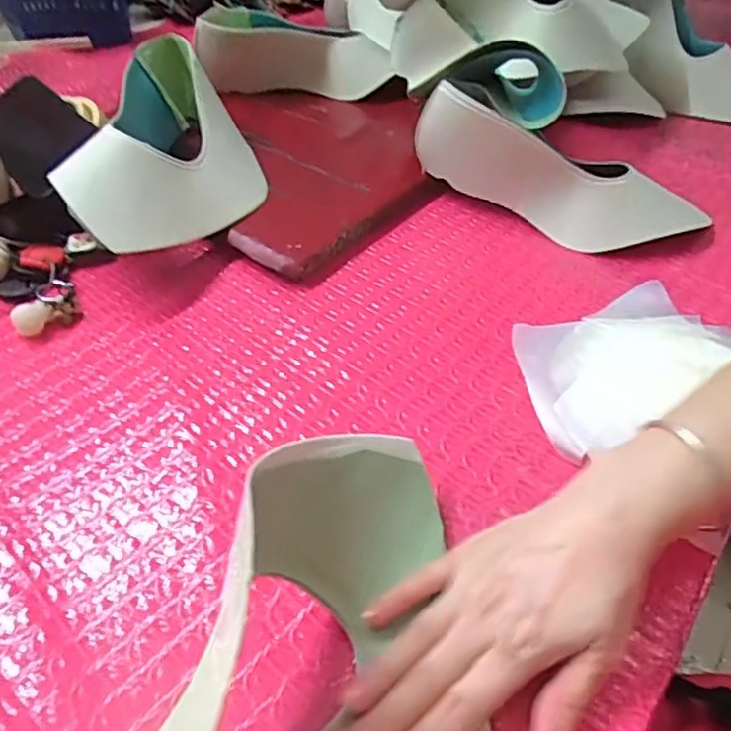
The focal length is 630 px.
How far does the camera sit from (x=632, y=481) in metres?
0.287

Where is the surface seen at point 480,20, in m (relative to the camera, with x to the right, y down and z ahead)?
(0.112, -0.337, 0.613)

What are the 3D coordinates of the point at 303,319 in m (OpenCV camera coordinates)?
(-0.043, -0.032, 0.442)

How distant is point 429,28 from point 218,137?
262 millimetres

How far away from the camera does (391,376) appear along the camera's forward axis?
40.4 centimetres

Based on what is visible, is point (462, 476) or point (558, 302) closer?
point (462, 476)

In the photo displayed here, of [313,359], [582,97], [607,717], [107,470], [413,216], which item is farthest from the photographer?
[582,97]

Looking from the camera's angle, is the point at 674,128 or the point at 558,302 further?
the point at 674,128

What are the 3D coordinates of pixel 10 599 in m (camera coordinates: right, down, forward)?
(-0.164, 0.108, 0.290)

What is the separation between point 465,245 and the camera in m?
0.523

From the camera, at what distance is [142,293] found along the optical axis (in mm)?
459

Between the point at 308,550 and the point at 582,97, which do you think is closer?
the point at 308,550

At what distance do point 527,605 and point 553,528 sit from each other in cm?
3.8

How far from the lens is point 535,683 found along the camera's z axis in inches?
10.04

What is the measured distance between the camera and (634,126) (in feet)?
2.242

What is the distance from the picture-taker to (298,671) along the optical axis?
0.275 meters

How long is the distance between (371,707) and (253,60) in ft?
1.970

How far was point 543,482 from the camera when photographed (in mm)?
347

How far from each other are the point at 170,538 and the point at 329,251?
0.836 ft

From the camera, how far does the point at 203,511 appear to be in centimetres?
32.9

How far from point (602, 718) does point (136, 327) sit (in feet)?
1.158

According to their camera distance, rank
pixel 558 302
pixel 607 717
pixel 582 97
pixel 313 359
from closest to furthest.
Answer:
1. pixel 607 717
2. pixel 313 359
3. pixel 558 302
4. pixel 582 97

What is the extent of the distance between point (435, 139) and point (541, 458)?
307 millimetres
